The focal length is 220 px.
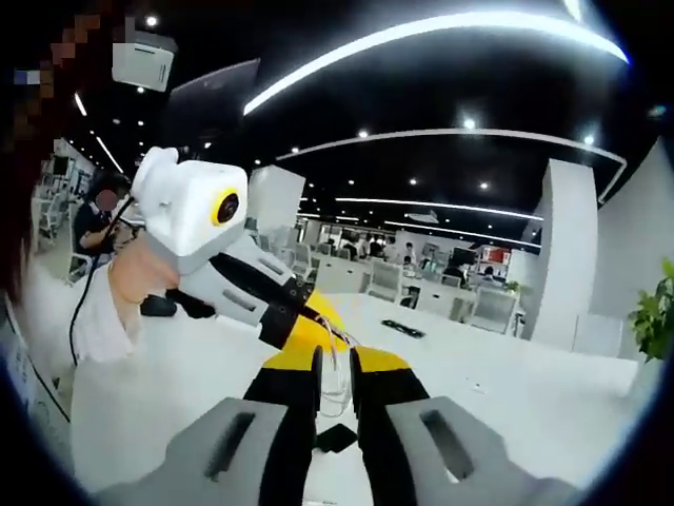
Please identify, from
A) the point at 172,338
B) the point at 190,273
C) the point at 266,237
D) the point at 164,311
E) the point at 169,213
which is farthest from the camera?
the point at 266,237

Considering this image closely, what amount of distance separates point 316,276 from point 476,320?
235.5 cm

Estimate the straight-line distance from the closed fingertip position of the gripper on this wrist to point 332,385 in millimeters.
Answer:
245

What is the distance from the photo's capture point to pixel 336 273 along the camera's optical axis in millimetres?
3025

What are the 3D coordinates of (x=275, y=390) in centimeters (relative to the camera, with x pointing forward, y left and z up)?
(6.9, 2.3, -5.2)

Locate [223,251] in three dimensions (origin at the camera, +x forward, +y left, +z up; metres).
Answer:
(0.158, 0.087, 0.000)

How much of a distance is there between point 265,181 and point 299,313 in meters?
4.857

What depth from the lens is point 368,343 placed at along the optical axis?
0.523 m

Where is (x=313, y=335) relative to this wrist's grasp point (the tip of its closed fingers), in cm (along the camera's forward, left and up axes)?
(2.5, 2.8, -0.6)

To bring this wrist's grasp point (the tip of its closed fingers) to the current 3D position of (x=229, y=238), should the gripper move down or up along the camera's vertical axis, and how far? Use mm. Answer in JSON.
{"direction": "up", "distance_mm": 65}

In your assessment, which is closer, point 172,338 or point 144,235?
point 144,235

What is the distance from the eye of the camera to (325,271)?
3.174 metres

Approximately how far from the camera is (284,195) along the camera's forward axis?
4771 mm

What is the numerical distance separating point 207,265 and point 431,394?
1.289ft

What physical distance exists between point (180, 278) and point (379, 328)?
62.8cm

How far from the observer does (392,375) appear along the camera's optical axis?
83 millimetres

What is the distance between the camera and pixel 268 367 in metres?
0.085

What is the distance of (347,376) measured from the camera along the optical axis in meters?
0.342

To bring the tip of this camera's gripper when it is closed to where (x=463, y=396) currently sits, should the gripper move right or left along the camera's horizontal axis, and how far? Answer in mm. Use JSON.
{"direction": "right", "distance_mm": 225}

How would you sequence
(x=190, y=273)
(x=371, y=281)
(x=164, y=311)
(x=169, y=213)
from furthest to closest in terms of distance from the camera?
(x=371, y=281), (x=164, y=311), (x=190, y=273), (x=169, y=213)

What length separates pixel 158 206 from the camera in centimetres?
10.3

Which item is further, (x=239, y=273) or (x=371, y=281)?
(x=371, y=281)

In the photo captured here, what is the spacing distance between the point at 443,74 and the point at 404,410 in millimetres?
2455

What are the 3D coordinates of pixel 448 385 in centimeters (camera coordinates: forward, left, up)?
(34.0, -22.1, -26.4)

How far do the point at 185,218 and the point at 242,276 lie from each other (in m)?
0.070

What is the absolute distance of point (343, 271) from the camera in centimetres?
294.4

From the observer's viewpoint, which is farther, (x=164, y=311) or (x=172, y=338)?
(x=164, y=311)
